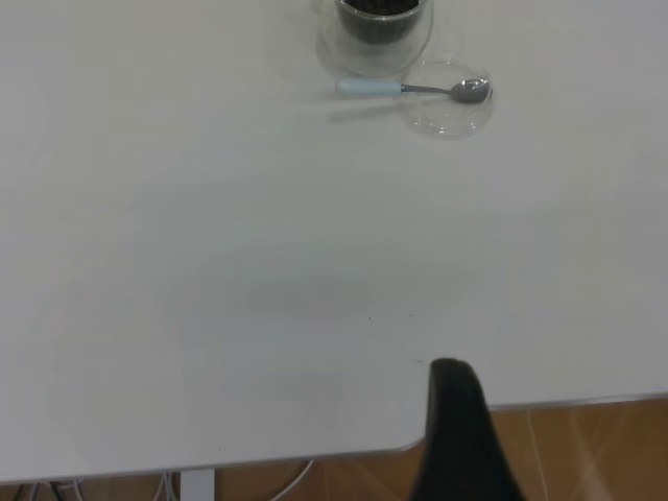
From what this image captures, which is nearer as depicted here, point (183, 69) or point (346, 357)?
point (346, 357)

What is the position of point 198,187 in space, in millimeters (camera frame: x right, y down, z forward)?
(-120, -59, 540)

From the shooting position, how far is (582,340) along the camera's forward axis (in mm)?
492

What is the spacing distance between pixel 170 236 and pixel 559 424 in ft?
3.295

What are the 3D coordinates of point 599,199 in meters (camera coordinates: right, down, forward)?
(0.218, -0.049, 0.545)

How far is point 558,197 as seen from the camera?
54.5cm

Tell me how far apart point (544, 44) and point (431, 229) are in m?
0.232

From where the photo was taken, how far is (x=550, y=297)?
506mm

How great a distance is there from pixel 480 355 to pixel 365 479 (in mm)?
780

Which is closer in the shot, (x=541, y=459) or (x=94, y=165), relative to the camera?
(x=94, y=165)

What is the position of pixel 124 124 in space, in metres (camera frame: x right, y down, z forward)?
(-0.189, -0.116, 0.563)

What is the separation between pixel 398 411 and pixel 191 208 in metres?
0.235

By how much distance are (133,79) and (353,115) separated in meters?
0.202

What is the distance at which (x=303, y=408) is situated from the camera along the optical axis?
0.465 m

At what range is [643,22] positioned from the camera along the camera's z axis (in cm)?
63.0

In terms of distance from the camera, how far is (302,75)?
59.2 centimetres

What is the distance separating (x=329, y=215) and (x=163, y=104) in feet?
0.605

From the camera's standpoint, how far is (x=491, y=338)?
19.33 inches

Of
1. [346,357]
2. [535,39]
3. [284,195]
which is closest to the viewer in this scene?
[346,357]

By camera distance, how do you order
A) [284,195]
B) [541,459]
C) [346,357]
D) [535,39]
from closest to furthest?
[346,357] → [284,195] → [535,39] → [541,459]

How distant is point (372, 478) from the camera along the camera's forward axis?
1.187 metres

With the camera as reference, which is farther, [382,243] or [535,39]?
[535,39]

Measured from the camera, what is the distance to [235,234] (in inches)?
20.56
